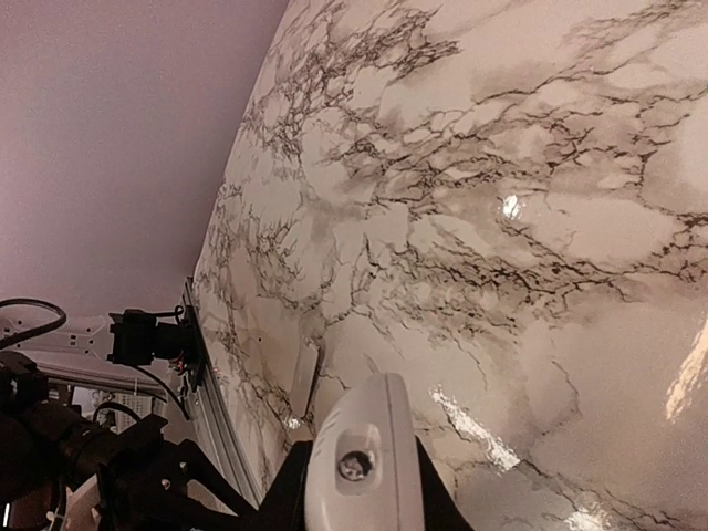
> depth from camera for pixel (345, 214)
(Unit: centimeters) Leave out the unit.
27.2
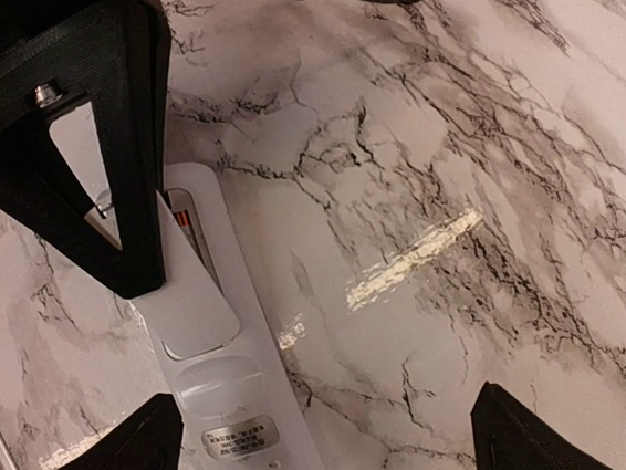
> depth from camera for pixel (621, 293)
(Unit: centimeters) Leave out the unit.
14.4
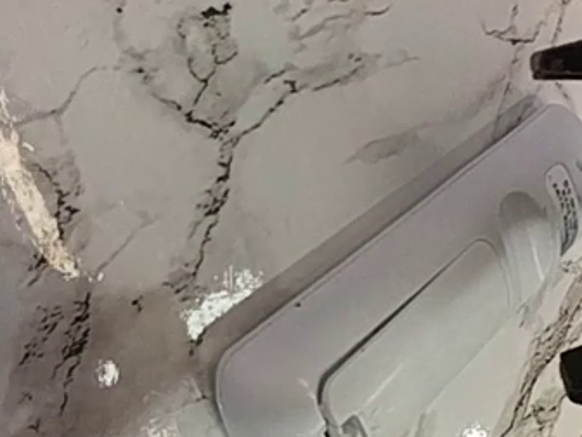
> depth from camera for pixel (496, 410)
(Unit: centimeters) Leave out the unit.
18.7
